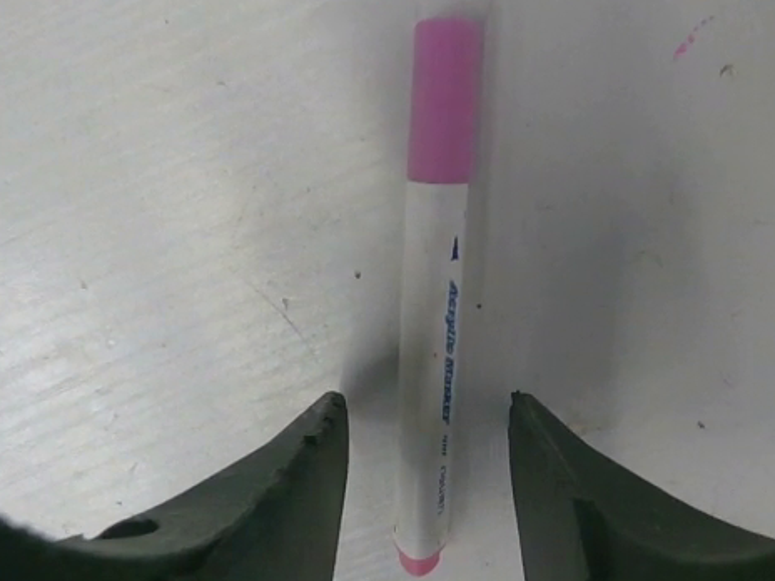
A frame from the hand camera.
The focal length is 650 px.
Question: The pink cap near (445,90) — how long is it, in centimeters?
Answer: 3 centimetres

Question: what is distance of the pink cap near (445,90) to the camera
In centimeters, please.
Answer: 13 centimetres

